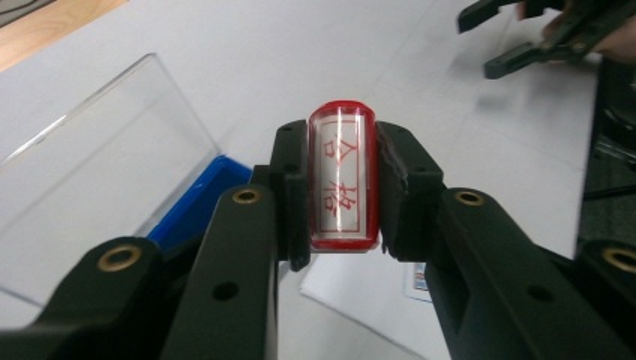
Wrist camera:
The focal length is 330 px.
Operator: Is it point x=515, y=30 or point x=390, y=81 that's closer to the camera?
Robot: Point x=390, y=81.
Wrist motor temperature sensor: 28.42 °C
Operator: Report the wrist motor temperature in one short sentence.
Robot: The wrist motor temperature is 28.42 °C.
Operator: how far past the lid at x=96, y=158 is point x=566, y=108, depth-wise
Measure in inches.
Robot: 2.7in.
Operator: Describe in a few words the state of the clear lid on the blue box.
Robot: Open
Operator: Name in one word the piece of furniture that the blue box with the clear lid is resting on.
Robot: Table
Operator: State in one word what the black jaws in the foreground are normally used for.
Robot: Gripping
